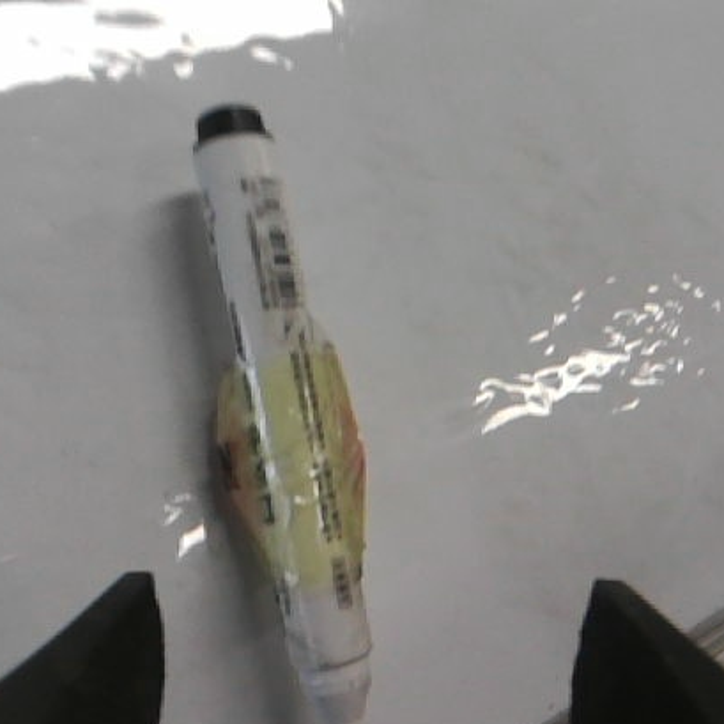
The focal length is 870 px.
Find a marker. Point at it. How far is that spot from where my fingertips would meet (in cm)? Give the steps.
Where the fingertips would meet: at (369, 637), depth ≈ 11.6 cm
Marker: at (282, 445), depth ≈ 15.1 cm
Forward = object depth - fingertip depth = 15.1 - 11.6 = 3.5 cm
Right of the fingertips ≈ -1.5 cm
Down from the fingertips ≈ -2.3 cm
Total distance = √(forward² + right² + down²) = √(3.5² + (-1.5)² + (-2.3)²) = 4.4 cm
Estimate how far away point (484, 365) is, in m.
0.201
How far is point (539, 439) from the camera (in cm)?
20.5
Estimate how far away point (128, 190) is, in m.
0.167
